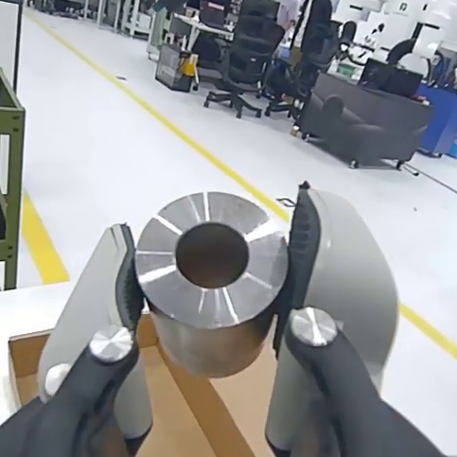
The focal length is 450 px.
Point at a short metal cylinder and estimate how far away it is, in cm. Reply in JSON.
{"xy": [212, 254], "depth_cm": 12.3}
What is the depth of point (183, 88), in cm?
445.2
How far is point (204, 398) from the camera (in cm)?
56.2
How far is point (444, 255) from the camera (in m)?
2.527
